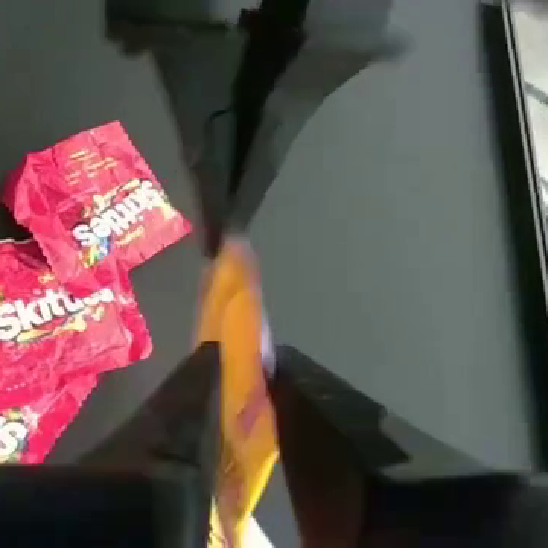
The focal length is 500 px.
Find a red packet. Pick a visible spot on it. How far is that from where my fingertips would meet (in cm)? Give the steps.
Where the fingertips would meet: pixel (255, 360), depth: about 10.9 cm
Red packet: pixel (84, 197), depth: about 23.8 cm
Ahead = object depth - fingertip depth = 23.8 - 10.9 = 12.9 cm
Right of the fingertips: about -6.9 cm
Down from the fingertips: about -5.6 cm
Total distance = sqrt(ahead^2 + right^2 + down^2) = sqrt(12.9^2 + (-6.9)^2 + (-5.6)^2) = 15.7 cm
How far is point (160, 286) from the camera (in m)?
0.26
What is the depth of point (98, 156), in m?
0.25
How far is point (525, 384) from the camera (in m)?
0.39
